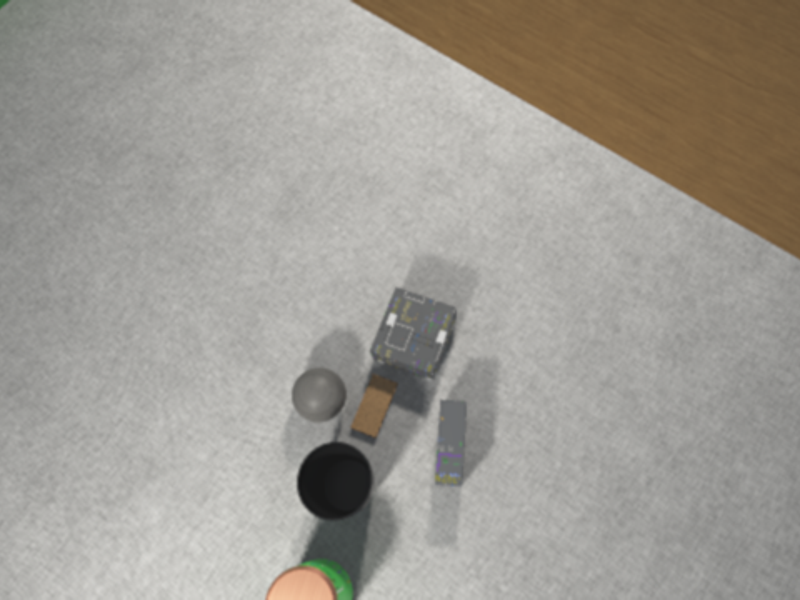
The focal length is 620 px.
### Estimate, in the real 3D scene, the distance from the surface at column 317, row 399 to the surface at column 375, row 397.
8.4 cm

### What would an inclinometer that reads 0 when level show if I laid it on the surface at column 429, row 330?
0°

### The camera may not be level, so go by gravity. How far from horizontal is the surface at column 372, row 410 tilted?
0°

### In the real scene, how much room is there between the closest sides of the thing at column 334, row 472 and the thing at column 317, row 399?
4.0 cm

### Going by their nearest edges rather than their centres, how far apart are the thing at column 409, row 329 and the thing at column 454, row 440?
3.4 cm

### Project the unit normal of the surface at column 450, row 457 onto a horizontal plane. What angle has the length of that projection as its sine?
0°

